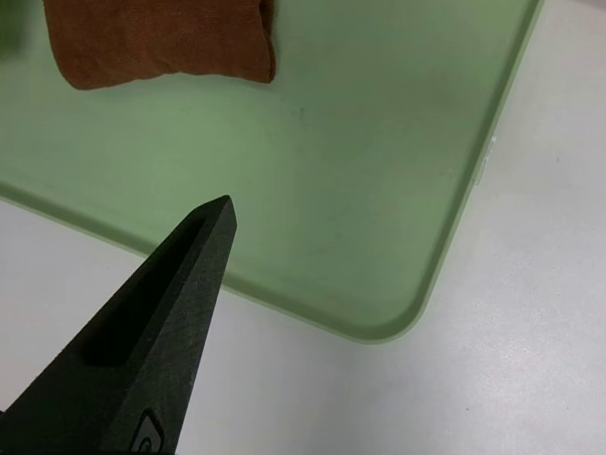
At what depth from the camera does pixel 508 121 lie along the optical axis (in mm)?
278

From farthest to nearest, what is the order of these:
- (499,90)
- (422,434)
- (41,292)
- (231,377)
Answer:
(41,292)
(231,377)
(422,434)
(499,90)

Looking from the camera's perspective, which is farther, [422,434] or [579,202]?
[422,434]

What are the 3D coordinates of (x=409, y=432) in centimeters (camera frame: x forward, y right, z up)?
(30.0, 6.6, -12.6)

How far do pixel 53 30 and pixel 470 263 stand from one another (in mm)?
262

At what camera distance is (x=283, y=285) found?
31.5cm

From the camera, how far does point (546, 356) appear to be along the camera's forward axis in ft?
0.91

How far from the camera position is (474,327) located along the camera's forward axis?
288 mm

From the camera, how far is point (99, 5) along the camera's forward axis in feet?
0.89

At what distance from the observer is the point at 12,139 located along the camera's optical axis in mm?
354

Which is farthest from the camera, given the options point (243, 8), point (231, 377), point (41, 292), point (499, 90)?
point (41, 292)

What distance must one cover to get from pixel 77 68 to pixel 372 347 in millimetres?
230

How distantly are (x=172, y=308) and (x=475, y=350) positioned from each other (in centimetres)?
24.5

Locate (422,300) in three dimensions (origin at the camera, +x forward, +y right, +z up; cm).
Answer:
(29.4, 7.3, -4.4)

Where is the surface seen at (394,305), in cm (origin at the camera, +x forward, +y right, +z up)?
(29.9, 5.6, -4.7)

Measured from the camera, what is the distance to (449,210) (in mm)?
288

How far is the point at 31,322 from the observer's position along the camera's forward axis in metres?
0.36

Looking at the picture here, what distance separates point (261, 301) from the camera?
318 millimetres

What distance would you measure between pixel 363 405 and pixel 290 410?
0.152 ft

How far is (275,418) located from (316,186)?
0.487ft

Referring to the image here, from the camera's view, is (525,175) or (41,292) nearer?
(525,175)

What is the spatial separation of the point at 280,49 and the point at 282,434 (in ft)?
0.78

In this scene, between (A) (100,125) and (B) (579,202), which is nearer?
(B) (579,202)
